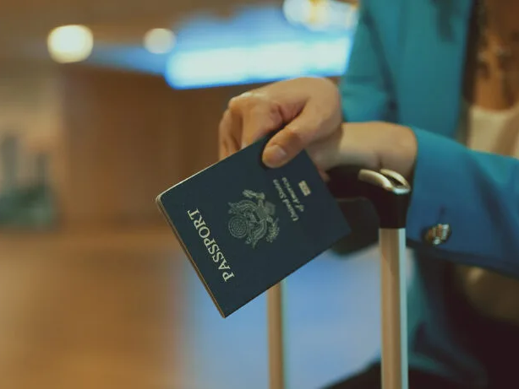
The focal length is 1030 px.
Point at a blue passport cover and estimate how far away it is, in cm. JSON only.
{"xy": [251, 224], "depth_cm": 66.2}
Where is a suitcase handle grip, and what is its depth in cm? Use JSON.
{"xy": [374, 191], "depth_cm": 67.3}
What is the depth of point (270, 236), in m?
0.66
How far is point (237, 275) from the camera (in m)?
0.65
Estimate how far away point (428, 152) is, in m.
0.72
